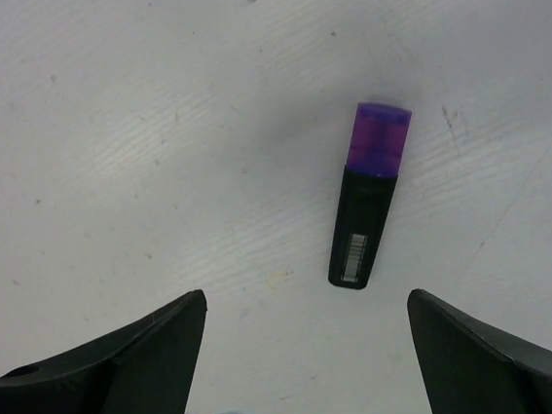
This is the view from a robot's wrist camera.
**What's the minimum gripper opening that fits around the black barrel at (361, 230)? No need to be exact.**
1 inch.

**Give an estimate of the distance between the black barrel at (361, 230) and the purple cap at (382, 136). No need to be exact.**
2 inches.

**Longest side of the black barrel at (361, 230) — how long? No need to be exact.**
4 inches.

